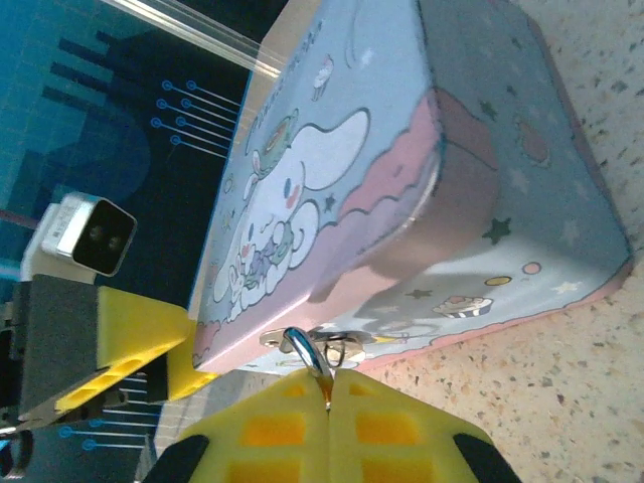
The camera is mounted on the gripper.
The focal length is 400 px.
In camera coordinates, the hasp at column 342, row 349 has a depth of 14.0 cm.
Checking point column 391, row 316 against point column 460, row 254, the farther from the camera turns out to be point column 391, row 316.
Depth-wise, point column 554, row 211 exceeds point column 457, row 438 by 2.9 cm.
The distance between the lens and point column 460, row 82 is 8.7 cm.
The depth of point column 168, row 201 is 71.6 cm.
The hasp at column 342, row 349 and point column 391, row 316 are 2.9 cm apart.
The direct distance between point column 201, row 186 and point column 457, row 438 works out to 74.2 cm.
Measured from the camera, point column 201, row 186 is 74.5 cm away.
